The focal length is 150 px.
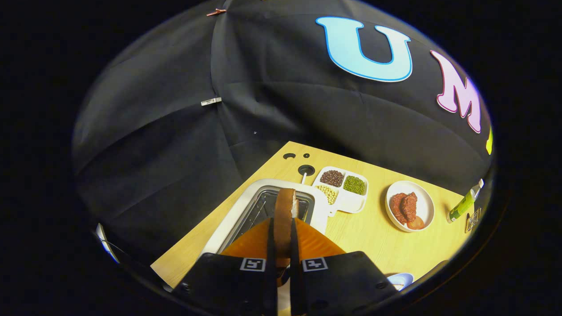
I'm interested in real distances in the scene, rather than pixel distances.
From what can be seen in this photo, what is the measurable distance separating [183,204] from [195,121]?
1.490 feet

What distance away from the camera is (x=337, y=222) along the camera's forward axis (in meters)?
0.286

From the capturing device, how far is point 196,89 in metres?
0.500

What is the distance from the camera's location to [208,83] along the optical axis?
0.534 meters

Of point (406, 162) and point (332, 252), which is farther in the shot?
point (406, 162)

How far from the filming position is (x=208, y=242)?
0.391 ft

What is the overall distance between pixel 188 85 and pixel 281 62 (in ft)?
1.316

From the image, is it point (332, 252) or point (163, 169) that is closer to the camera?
point (332, 252)

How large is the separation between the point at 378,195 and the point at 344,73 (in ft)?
1.429

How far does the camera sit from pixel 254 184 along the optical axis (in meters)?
0.201

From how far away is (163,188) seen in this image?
1.559ft

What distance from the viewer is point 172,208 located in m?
0.509

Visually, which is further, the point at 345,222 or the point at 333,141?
the point at 333,141

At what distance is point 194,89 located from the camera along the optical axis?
0.490 m

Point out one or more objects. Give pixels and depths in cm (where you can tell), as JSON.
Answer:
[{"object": "green-and-white tube", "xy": [464, 203]}, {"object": "toaster", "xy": [245, 209], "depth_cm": 16.4}, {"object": "wooden tabletop", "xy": [373, 237], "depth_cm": 23.4}, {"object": "white divided tray", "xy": [347, 200], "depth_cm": 32.2}, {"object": "round white plate", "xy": [424, 204]}]

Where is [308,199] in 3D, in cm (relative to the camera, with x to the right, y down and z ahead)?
(3.5, 6.0, 17.6)

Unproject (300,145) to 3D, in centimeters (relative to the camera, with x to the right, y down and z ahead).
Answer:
(7.6, -5.6, 57.4)

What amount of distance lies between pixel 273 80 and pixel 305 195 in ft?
1.684
